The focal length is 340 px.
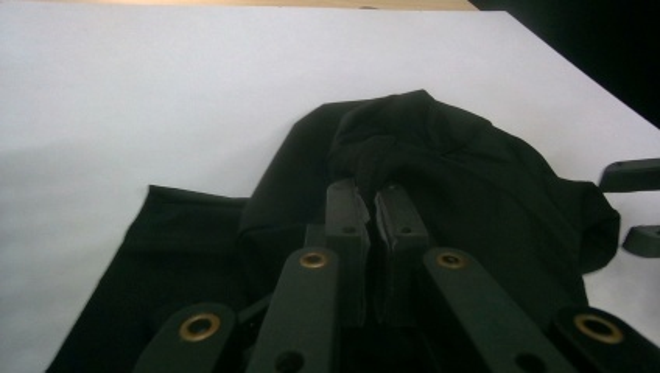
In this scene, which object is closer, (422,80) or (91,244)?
(91,244)

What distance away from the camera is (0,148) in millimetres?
163

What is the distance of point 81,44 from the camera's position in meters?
0.219

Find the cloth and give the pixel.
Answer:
(467, 170)

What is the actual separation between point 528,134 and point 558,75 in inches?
7.16

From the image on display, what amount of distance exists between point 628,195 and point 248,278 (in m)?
0.356

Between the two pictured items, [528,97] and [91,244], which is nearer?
[91,244]

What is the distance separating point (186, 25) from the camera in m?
0.264

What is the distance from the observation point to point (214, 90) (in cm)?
23.1

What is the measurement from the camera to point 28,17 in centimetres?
21.9

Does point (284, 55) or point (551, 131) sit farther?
point (551, 131)

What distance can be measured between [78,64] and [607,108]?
1.807ft

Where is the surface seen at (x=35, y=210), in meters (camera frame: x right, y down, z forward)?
(-0.133, 0.011, 0.151)

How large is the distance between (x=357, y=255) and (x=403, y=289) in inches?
0.54

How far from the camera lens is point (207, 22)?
0.901ft

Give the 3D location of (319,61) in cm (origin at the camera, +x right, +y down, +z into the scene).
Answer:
(-0.9, -10.8, 29.1)

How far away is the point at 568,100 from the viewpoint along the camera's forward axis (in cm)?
40.1

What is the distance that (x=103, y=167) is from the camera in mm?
173
